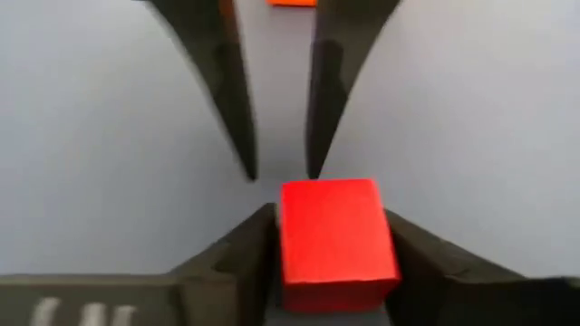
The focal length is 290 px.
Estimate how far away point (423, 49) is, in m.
0.193
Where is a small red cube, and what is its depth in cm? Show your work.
Position in the image: (341, 273)
Edges: (282, 247), (392, 244)
Size in the image = √((392 - 282)² + (247 - 244)²) = 110 px
True size ≈ 2.9 cm
Depth = focal length × true size / size in the image = 290 × 2.9 / 110 = 7.6 cm
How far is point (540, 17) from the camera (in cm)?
22.3
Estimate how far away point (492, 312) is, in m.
0.046
